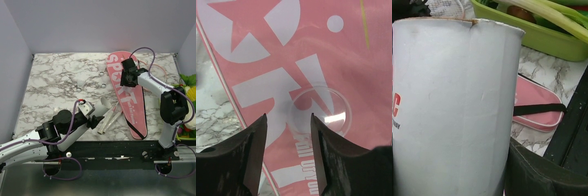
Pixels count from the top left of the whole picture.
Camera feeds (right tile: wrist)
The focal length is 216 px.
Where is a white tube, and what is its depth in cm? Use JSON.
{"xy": [448, 129], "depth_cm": 8.6}
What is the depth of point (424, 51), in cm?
8.3
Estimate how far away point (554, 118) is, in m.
0.395
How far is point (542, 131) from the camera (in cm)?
41.1
